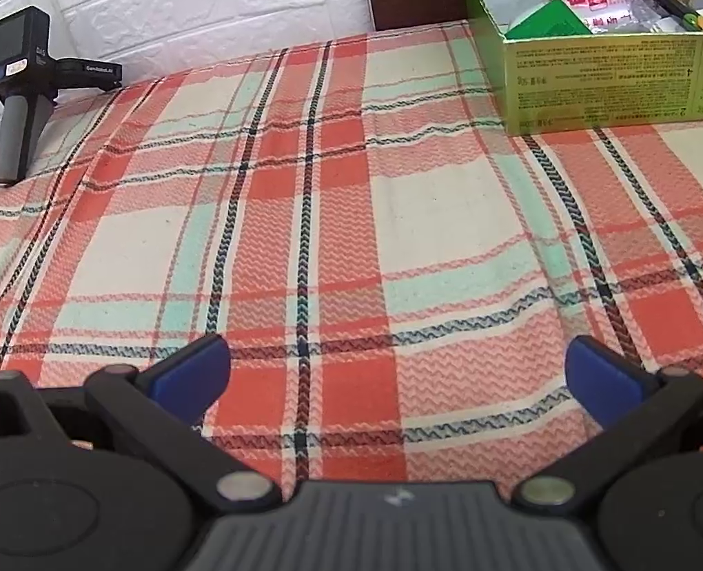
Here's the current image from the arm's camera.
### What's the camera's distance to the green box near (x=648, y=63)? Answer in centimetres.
About 26.0 centimetres

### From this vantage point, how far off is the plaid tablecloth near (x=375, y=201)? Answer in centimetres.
About 29.6 centimetres

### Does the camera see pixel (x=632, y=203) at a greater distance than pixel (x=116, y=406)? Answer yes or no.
Yes

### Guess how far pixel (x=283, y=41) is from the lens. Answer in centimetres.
About 52.6 centimetres

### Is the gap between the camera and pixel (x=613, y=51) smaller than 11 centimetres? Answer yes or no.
No

